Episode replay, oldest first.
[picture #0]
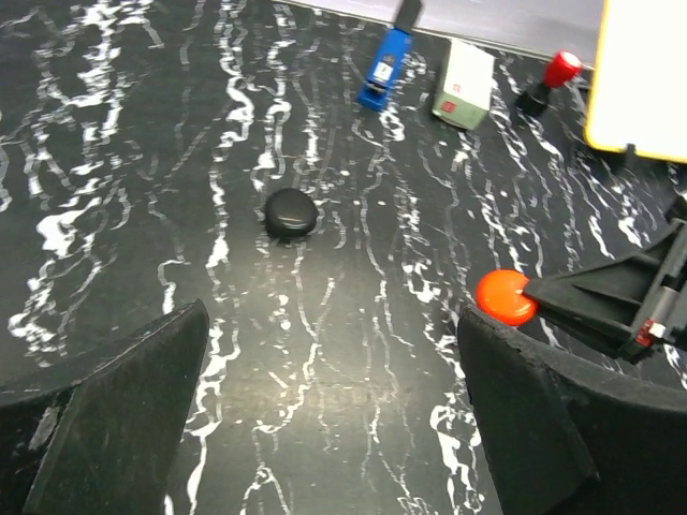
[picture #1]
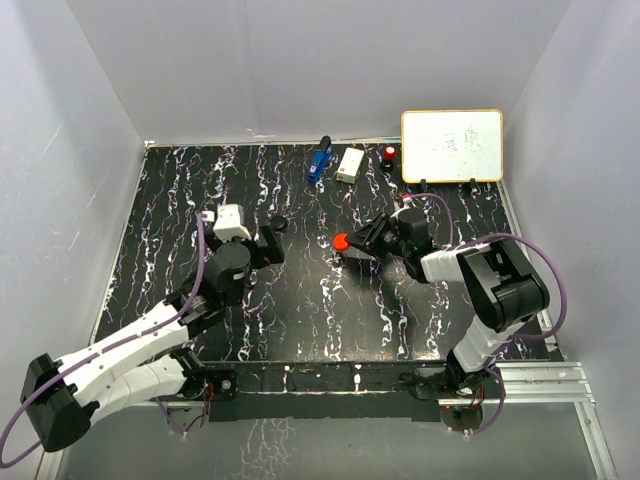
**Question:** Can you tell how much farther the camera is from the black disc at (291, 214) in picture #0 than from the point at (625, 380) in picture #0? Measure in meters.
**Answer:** 0.294

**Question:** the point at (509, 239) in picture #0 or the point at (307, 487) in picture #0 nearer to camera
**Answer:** point at (307, 487) in picture #0

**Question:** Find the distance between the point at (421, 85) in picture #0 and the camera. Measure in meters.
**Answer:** 0.523

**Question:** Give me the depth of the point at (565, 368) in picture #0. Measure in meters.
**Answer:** 0.086

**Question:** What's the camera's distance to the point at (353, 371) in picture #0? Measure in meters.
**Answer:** 0.346

